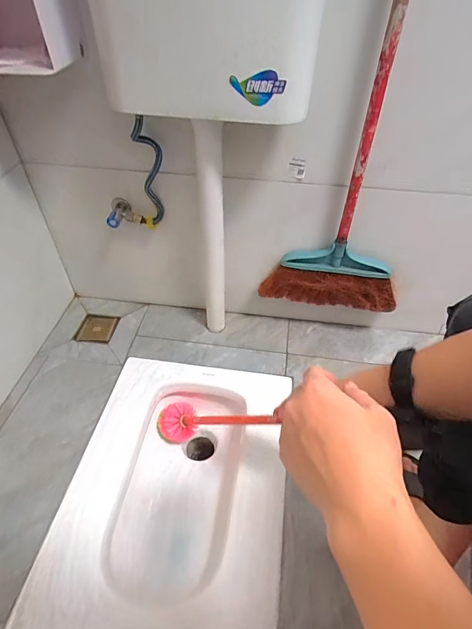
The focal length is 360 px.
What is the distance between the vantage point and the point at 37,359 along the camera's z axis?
91.2cm

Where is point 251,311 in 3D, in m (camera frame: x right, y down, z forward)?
(0.043, -0.007, 1.016)

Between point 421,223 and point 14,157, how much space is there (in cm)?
88.3

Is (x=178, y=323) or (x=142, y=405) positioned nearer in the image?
(x=142, y=405)

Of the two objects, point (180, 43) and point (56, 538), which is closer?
point (180, 43)

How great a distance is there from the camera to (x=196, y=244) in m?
0.902

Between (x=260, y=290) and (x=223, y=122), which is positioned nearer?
(x=223, y=122)

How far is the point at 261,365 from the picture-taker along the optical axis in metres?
0.898

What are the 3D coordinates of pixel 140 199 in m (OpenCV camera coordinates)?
(-0.214, -0.260, 0.818)

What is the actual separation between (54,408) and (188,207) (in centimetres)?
54.6

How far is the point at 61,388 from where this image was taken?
861 mm

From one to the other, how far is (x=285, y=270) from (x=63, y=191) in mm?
546

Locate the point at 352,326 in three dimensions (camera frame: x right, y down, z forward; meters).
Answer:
(0.316, 0.032, 0.987)

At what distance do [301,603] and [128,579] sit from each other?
0.926 feet

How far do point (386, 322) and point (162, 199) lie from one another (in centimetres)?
64.9

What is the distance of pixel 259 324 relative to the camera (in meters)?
0.997

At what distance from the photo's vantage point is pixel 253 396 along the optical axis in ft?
2.752

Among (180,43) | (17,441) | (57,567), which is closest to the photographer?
(180,43)

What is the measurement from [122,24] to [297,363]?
0.732 meters

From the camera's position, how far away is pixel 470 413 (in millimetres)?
356

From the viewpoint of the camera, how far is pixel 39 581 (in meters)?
0.580

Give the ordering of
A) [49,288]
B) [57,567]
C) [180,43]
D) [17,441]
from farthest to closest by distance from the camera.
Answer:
1. [49,288]
2. [17,441]
3. [57,567]
4. [180,43]

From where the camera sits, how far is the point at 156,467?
0.872 m
